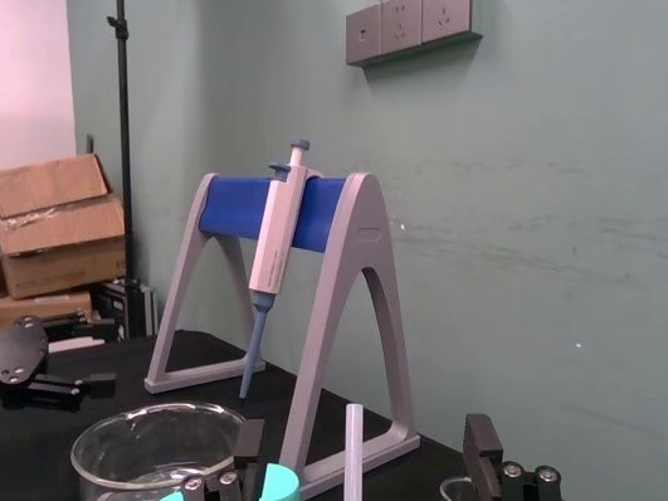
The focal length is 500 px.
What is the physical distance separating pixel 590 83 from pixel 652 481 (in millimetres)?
500

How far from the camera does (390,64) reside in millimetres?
872

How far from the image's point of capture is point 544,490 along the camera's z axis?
142 millimetres

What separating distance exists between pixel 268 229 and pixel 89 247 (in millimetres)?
1530

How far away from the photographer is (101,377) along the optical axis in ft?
1.268

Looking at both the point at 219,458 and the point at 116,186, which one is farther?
the point at 116,186

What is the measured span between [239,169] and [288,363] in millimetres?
508

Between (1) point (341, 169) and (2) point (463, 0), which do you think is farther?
(1) point (341, 169)

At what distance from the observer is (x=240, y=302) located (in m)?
0.687

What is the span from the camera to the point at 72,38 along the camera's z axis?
7.766ft

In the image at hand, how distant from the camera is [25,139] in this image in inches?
92.42

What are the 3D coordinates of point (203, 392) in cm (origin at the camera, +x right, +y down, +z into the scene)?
(-16.5, 17.8, 61.8)

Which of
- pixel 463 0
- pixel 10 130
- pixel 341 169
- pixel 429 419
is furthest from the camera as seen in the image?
pixel 10 130

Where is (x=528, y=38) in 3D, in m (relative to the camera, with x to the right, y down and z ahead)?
(0.267, -0.291, 0.681)

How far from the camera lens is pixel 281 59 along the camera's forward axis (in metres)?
1.115

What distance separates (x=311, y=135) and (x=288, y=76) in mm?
158

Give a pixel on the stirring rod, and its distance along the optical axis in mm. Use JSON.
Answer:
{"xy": [354, 467], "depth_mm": 190}

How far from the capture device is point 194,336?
0.846 meters
